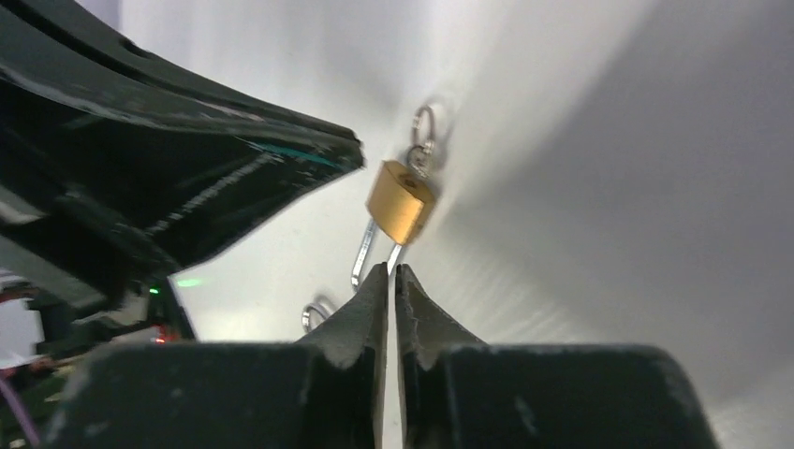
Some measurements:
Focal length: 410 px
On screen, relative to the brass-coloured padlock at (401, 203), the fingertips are lower.
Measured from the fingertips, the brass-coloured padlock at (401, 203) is 34mm away.
